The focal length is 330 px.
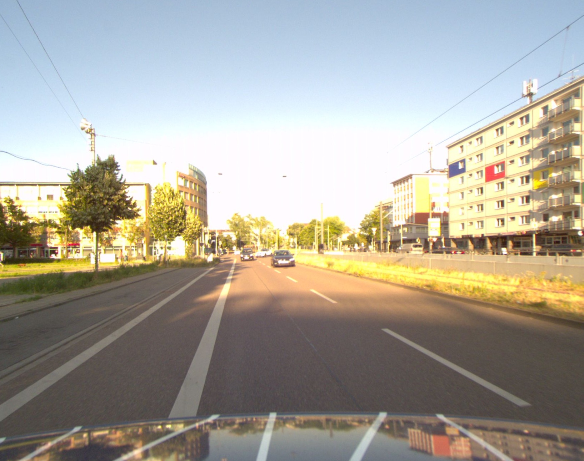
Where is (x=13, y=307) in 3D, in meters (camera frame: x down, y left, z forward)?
(2.17, 7.89, 8.55)

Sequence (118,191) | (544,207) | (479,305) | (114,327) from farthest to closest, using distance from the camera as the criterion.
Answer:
(544,207), (118,191), (479,305), (114,327)

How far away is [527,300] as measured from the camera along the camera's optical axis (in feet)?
29.2

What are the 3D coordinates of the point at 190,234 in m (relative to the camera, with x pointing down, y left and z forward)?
(0.69, 13.75, 42.47)

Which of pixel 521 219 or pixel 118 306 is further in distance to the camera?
pixel 521 219

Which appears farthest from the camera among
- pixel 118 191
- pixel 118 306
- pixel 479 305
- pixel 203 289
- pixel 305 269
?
pixel 305 269

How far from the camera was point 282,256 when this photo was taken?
27300 mm

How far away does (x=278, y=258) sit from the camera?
27.2m

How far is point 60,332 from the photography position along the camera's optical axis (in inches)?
257

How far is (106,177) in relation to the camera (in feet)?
49.8

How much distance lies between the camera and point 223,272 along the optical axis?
23544 mm

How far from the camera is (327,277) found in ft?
56.3

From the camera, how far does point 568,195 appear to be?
43.0 metres

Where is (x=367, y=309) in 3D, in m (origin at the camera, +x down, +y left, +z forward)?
(2.07, -1.90, 8.43)

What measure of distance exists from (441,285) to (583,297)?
3599 mm

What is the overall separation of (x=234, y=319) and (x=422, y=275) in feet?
38.8

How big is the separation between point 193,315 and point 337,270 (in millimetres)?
12339

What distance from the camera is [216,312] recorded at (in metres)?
8.66

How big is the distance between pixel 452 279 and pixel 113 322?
13.0m

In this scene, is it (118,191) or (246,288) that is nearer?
(246,288)

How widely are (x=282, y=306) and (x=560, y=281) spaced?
9.14m

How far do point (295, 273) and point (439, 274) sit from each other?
320 inches

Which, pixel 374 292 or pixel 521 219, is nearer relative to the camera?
pixel 374 292
